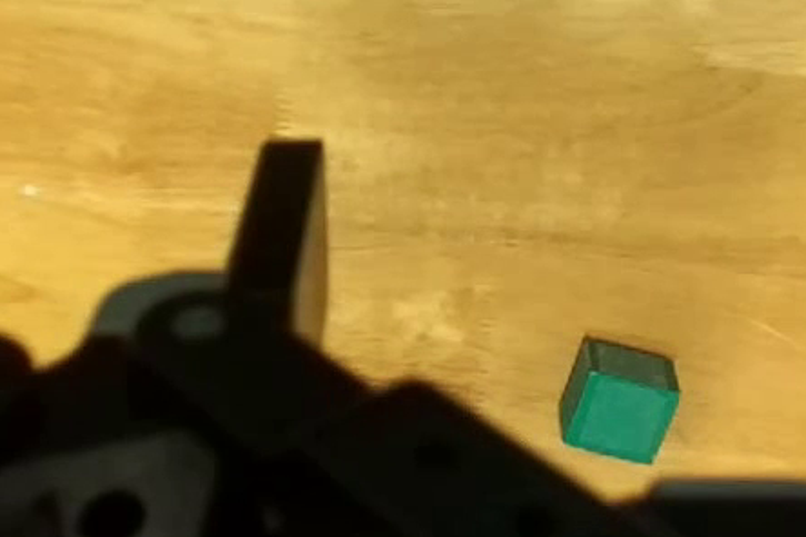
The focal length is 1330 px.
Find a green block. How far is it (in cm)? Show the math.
Position in the image: (619, 396)
Opposite edges: (566, 387), (673, 416)
Apparent size = sqrt((673 - 566)^2 + (416 - 387)^2) = 111 px
Actual size: about 3.9 cm
Distance from the camera = focal length * actual size / apparent size = 1330 * 3.9 / 111 = 46.7 cm
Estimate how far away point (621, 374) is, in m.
0.480
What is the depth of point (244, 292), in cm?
12.1
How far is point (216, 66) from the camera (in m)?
0.464
